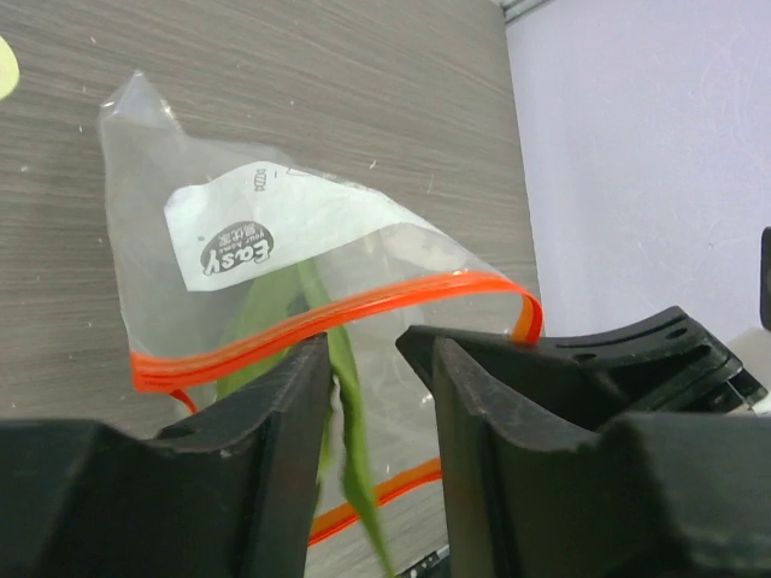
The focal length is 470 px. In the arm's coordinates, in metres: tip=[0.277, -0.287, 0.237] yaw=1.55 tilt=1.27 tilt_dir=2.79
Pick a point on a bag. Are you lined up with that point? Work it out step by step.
Bag: pixel (247, 253)
Going straight down, the gripper lands at: (130, 374)
Offset right in the image ~ -0.020 m, ignoring height (the point only appears right of the landing spot because of the viewpoint)
Offset up in the image ~ 0.038 m
Image right, in the arm's axes = (cos(yaw), sin(yaw)) = (cos(1.55), sin(1.55)) = (0.021, 1.000)
Image up, in the arm's axes = (-sin(yaw), cos(yaw)) = (-1.000, 0.021)
Move = offset right * image right + offset up * image up = -0.020 * (0.021, 1.000) + 0.038 * (-1.000, 0.021) = (-0.038, -0.019) m
Goal = tip + move = (0.277, -0.287) + (-0.038, -0.019) = (0.239, -0.306) m
Length of the move = sqrt((-0.038)**2 + (-0.019)**2) = 0.042 m
Lined up (within 0.02 m)? 0.042 >= 0.02, so no
